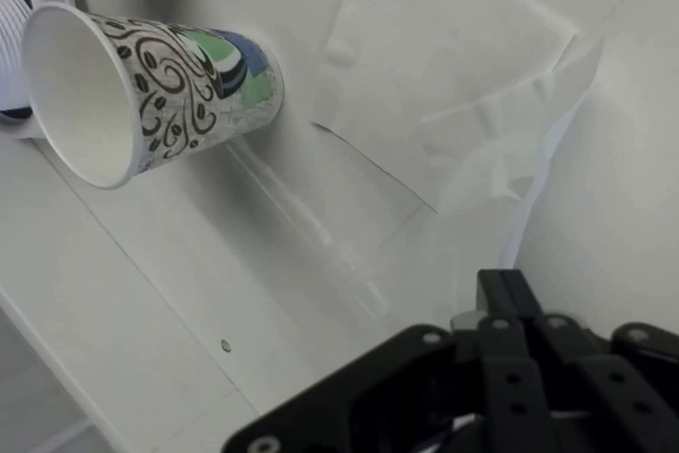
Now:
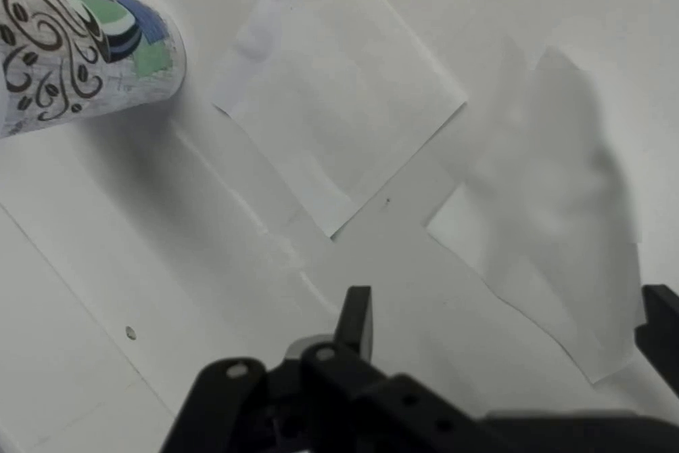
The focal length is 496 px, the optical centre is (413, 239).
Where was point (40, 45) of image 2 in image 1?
[167, 89]
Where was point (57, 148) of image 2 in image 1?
[157, 173]
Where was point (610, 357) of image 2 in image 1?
out of view
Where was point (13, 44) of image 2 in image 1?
[146, 91]
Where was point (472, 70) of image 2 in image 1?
[584, 89]
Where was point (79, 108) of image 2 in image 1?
[196, 143]
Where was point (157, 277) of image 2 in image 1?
[252, 293]
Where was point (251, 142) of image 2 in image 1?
[348, 165]
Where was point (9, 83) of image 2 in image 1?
[143, 128]
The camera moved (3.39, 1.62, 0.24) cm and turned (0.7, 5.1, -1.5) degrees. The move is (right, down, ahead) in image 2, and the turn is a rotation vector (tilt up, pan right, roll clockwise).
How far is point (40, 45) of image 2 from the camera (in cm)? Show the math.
Match in image 1: (167, 89)
Lens distortion: small
Corrected for the turn = (167, 89) rotated by (-0.7, -5.1, 1.5) degrees = (115, 81)
Shift in x = 115 - 40 = 75 px
Pixels from centre = 115 - 413 = -298 px
Depth = (focal length × move right - pixels from centre × move ahead) / shift = (496 × 3.39 - (-298) × 0.24) / 75 = (1681.44 - (-71.52)) / 75 = 1752.96 / 75 = 23.4 cm
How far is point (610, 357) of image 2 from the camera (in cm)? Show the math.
Match in image 1: out of view, so can't triangulate
Depth by eye ≈ 26.4 cm
